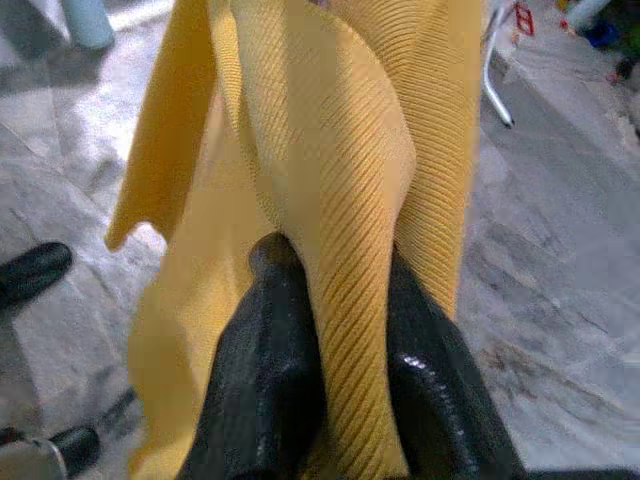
How far is point (327,210) from point (37,71) in cm? Return JSON.

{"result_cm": 101.6}

Estimate the distance between the camera and point (37,71). I need it in cm. Return JSON.

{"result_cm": 82.7}

So which is further, point (448,205) or point (65,269)? Return JSON.

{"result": "point (65,269)"}

I'd like the distance from the camera to point (597,331). I need it in cm. Return JSON.

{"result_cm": 105.9}

What's the depth of point (327,210) in this frame in cm? Return JSON.

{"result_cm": 6.4}

Is point (542,253) further away from the camera than point (310,293)? Return JSON.

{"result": true}

Any idea how far point (448,205) is from point (310,293) in cm? Return JSON.

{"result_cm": 4.1}

